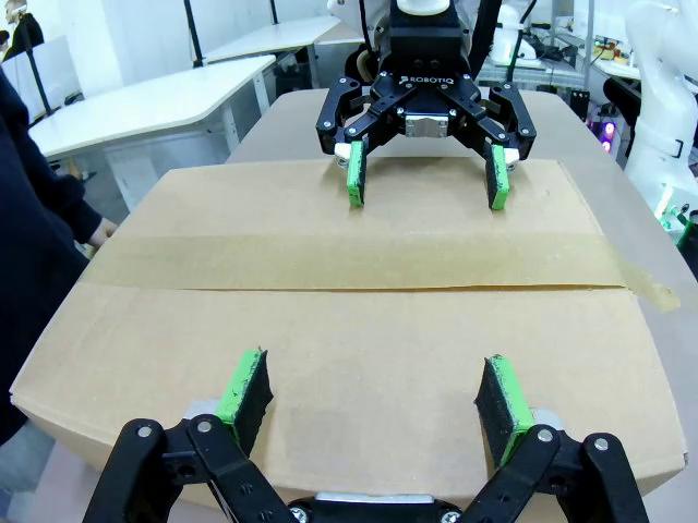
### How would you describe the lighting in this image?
Bright and fairly even

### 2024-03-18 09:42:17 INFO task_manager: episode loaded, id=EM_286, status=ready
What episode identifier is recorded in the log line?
The recorded episode identifier is EM_286.

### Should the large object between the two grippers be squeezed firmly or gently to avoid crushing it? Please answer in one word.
Gently

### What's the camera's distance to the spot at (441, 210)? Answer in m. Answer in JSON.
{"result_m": 0.246}

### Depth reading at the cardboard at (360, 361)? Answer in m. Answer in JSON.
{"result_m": 0.161}

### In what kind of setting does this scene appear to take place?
The scene appears to take place in a robotics laboratory or workshop.

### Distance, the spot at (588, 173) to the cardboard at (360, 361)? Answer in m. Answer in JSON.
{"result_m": 0.458}

